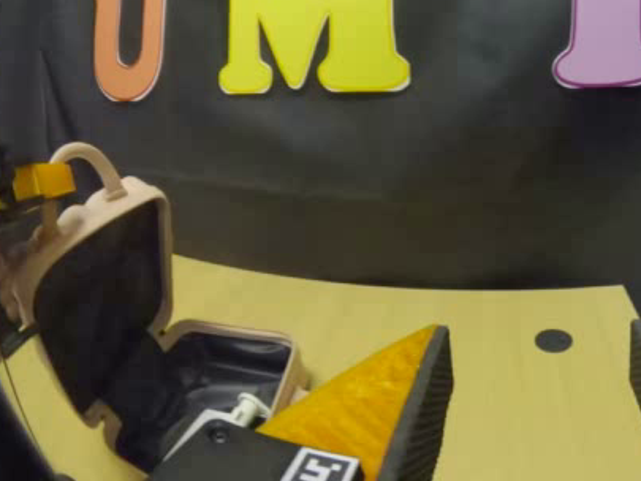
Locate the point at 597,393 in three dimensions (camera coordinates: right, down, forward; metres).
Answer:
(0.339, 0.243, 0.590)

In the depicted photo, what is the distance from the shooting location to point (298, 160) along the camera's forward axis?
0.89 metres

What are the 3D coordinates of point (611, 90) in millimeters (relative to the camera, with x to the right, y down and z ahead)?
(422, -251, 648)

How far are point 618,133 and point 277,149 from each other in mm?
566

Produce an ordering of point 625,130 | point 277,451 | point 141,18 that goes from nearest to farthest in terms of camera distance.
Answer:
point 277,451
point 625,130
point 141,18

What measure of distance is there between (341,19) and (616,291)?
0.69m

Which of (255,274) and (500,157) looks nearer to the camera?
(500,157)

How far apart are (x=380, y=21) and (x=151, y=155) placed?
570mm

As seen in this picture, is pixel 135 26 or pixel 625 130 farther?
pixel 135 26

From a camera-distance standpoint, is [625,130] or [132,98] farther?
[132,98]

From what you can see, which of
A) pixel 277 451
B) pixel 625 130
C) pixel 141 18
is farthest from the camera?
pixel 141 18

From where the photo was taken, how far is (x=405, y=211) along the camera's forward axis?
85.9 cm

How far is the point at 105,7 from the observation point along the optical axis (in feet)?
3.14

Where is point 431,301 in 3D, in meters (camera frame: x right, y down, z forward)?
(0.182, 0.117, 0.863)

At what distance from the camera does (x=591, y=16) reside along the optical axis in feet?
1.97

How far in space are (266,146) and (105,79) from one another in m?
0.46

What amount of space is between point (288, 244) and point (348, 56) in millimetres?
400

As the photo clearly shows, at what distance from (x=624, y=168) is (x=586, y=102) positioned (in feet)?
0.45

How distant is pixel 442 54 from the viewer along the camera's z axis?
2.354 ft

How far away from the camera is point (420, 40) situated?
72.3 centimetres

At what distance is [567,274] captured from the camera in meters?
0.81

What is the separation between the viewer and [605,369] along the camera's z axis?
62.3 centimetres

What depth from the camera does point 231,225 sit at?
1.01m
